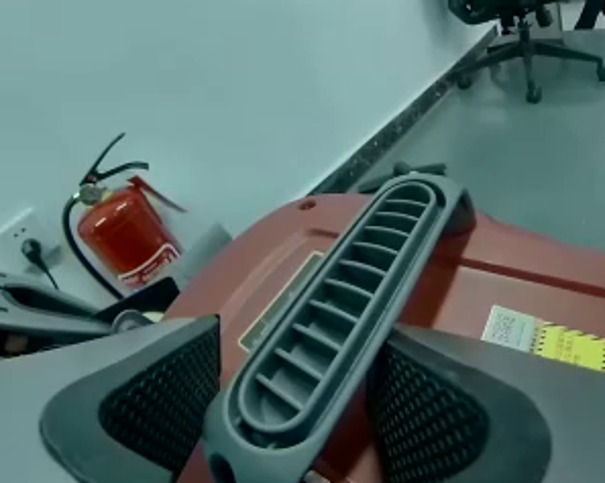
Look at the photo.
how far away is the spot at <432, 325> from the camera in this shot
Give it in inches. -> 5.0 inches
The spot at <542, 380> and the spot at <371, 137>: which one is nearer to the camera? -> the spot at <542, 380>
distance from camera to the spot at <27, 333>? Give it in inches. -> 6.2 inches
